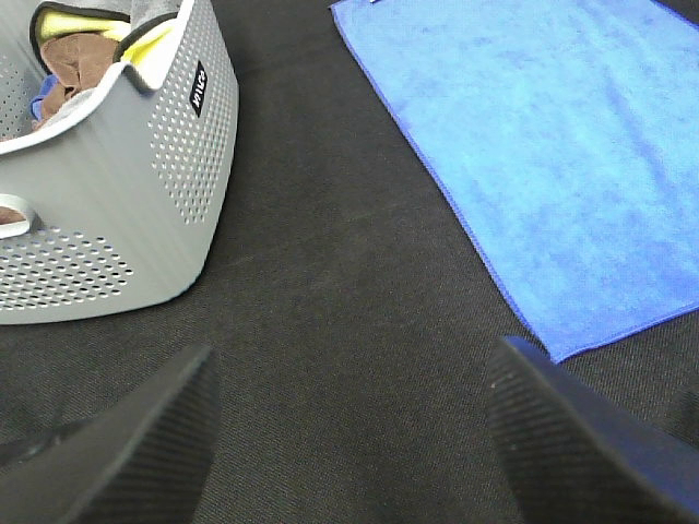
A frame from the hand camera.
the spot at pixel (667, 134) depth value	48.0 centimetres
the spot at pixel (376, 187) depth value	49.5 centimetres
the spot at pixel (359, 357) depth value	39.1 centimetres
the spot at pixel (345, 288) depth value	43.1 centimetres
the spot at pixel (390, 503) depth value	32.8 centimetres
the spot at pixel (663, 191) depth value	44.5 centimetres
